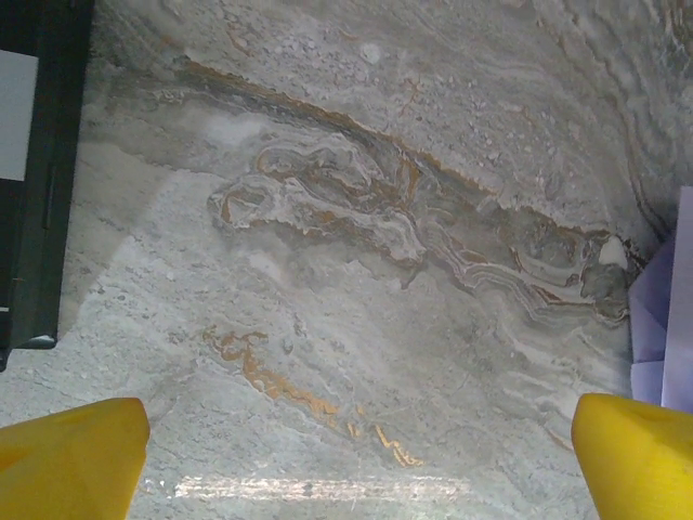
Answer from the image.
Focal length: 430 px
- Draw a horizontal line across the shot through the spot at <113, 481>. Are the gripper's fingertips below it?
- No
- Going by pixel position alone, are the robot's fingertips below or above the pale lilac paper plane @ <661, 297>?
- Below
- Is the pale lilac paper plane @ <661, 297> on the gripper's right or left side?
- Right
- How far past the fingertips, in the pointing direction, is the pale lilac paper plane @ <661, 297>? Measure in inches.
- 5.9 inches
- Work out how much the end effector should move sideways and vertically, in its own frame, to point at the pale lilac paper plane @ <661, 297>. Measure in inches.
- Right: 7.1 inches, then down: 2.2 inches
